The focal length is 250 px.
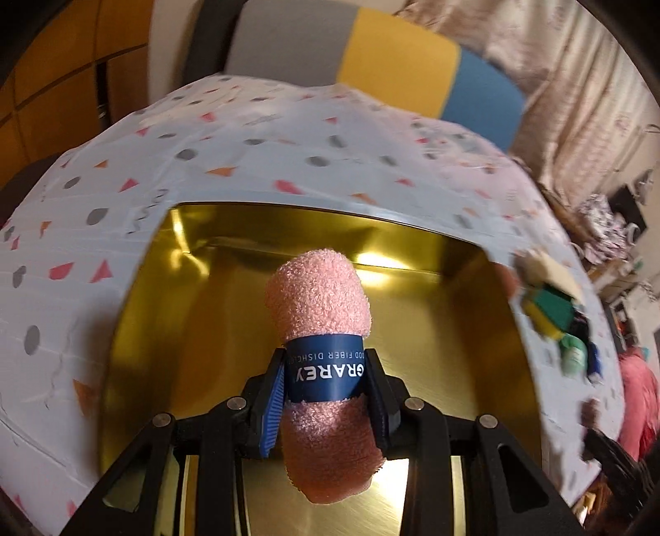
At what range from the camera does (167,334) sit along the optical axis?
0.152m

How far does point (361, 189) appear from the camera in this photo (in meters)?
0.293

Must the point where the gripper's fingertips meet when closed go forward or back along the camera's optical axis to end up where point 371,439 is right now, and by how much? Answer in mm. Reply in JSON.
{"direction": "back", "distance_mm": 43}

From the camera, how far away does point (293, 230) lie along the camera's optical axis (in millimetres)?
190

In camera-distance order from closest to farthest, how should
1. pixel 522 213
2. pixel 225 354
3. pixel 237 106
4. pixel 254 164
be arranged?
pixel 225 354, pixel 254 164, pixel 237 106, pixel 522 213

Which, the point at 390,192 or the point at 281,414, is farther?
the point at 390,192

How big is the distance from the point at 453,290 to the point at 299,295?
19.0cm

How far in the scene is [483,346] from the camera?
0.640ft

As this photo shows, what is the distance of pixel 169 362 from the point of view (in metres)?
0.143

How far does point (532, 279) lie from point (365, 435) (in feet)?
1.236

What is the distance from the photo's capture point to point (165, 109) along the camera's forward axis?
1.184 ft

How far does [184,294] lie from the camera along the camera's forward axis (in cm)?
17.1

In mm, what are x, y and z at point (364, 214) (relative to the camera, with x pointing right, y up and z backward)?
(43, 78, -257)

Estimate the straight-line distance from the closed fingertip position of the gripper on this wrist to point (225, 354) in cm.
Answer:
7.2

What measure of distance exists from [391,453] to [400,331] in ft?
0.465

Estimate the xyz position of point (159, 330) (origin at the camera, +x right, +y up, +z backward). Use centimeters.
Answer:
(-11.6, -3.0, -15.0)

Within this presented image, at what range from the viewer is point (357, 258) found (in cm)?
21.8

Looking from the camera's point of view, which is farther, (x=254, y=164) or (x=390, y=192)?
(x=390, y=192)

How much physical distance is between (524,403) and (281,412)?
0.185m

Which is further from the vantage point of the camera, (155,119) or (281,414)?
(155,119)

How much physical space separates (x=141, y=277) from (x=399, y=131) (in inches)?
28.20

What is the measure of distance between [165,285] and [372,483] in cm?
20.1

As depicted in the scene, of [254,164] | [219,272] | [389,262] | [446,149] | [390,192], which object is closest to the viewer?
[219,272]

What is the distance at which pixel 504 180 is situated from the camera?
492mm

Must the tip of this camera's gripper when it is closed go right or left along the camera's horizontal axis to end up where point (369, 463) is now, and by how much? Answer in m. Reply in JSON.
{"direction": "right", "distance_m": 0.019}

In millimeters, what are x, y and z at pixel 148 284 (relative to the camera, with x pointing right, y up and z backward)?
(-114, 2, -135)

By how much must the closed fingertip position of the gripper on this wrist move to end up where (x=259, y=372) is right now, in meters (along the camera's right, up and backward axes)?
(-0.043, -0.021, -0.026)
